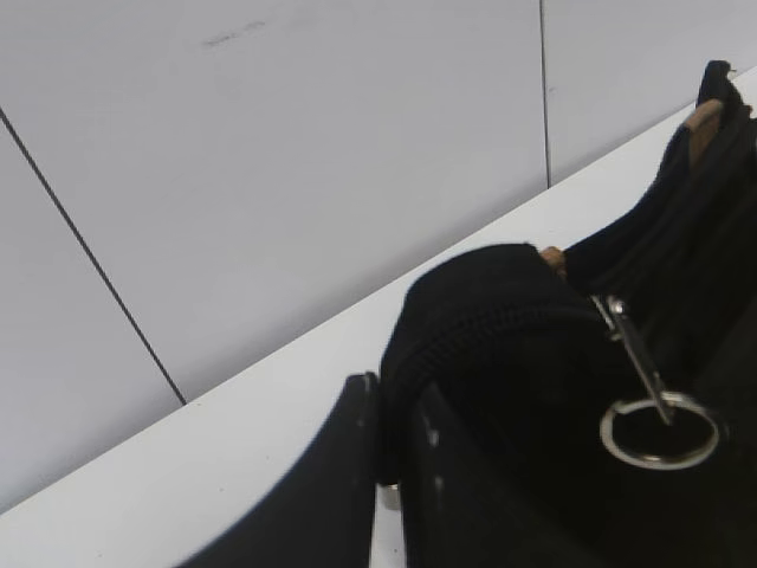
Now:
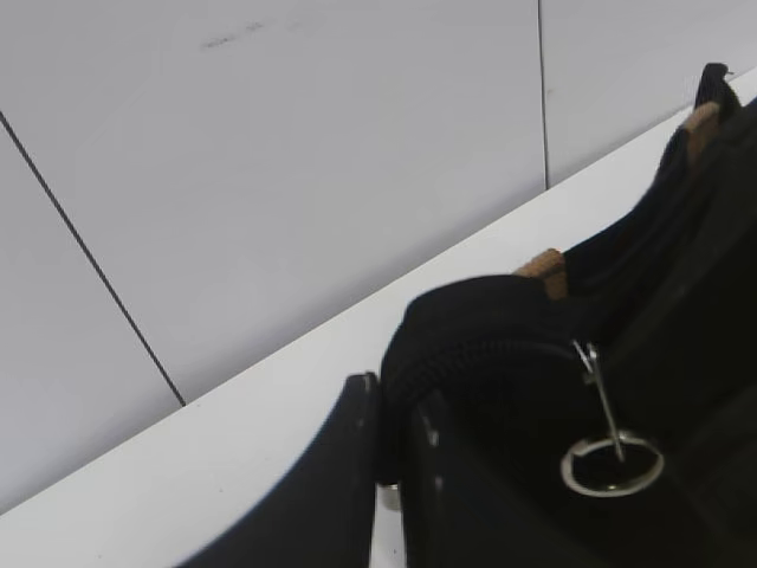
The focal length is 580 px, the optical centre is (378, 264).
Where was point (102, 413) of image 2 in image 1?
[102, 412]
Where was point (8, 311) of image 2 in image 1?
[8, 310]
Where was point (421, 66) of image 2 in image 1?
[422, 65]
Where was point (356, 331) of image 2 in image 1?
[357, 330]
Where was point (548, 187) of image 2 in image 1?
[550, 185]
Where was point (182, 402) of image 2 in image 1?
[183, 401]
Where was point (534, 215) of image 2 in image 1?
[535, 214]
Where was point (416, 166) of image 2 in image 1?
[417, 164]
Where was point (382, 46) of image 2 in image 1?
[383, 44]
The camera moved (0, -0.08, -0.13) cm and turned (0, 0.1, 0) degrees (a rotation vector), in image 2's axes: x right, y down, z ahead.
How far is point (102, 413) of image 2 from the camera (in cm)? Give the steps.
In image 1: (102, 412)
Lens distortion: small
Without the rotation = (102, 412) rotated by (0, -0.1, 0) degrees = (101, 412)
Disparity in x = 101 - 102 = -1 px, too small to triangulate
Depth ~ 41.9 cm
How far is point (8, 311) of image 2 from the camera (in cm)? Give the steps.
In image 1: (8, 310)
Lens distortion: small
Without the rotation = (8, 310) rotated by (0, -0.1, 0) degrees = (7, 310)
Disparity in x = 7 - 8 = -1 px, too small to triangulate
Depth ~ 35.5 cm
